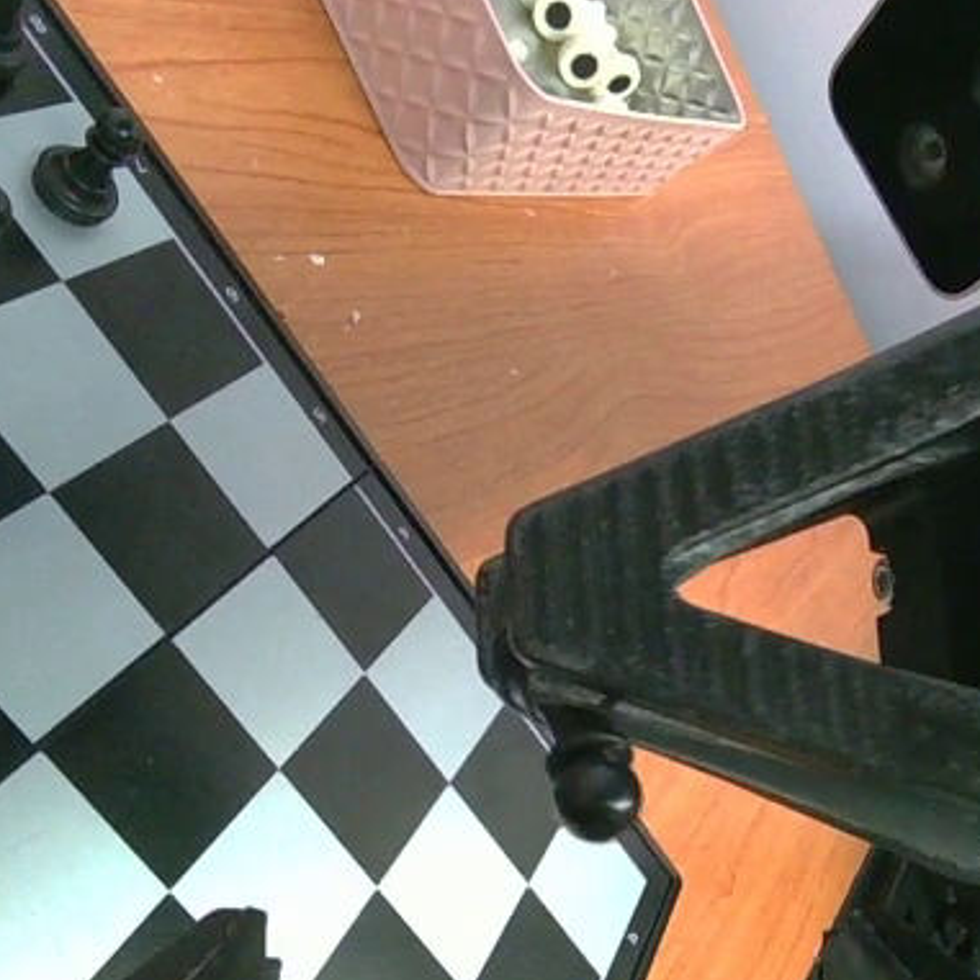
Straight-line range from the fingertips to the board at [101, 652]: 11 centimeters.
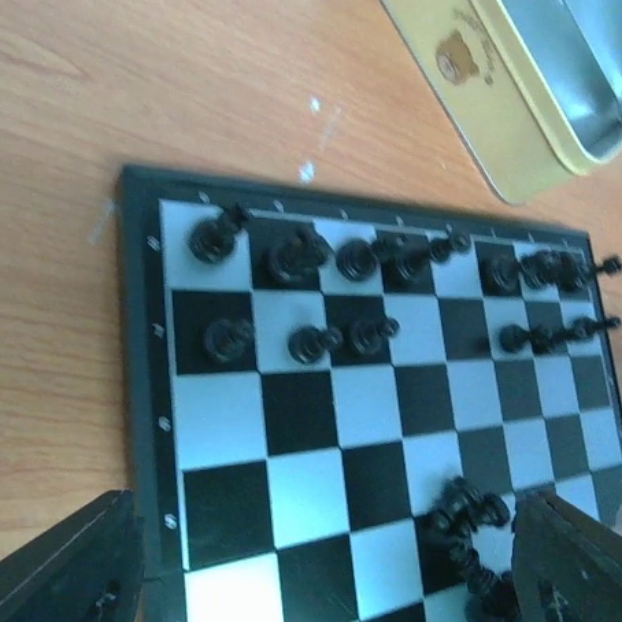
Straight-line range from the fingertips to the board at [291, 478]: 11 centimeters.
